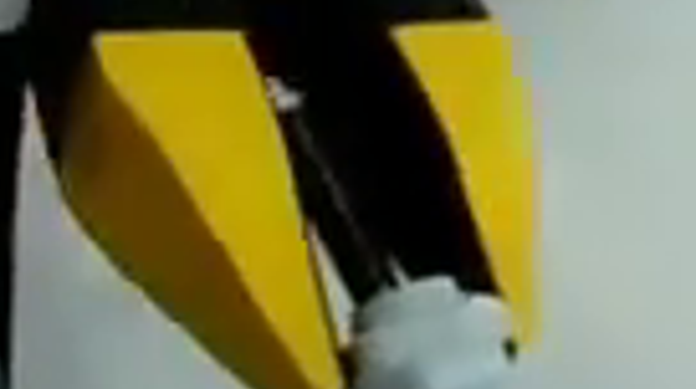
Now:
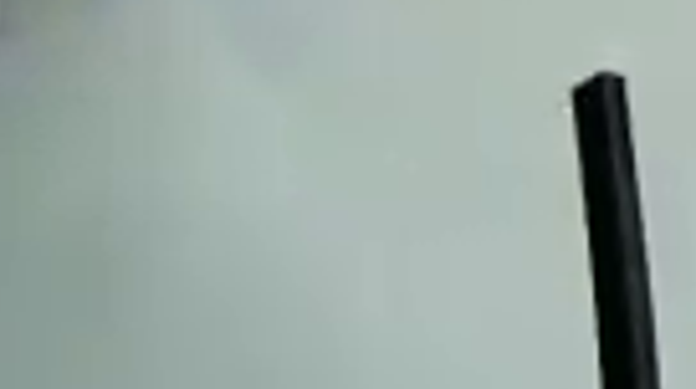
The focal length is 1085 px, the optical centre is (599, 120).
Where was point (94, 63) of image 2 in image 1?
hidden
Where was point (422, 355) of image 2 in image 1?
out of view
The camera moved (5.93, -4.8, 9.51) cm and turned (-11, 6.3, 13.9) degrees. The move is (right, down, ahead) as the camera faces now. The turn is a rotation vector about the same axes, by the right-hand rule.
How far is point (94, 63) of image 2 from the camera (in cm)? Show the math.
Match in image 1: hidden, so can't triangulate
Depth ≈ 40.6 cm
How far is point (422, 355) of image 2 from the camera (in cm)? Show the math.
Match in image 1: out of view, so can't triangulate
Depth ≈ 31.6 cm
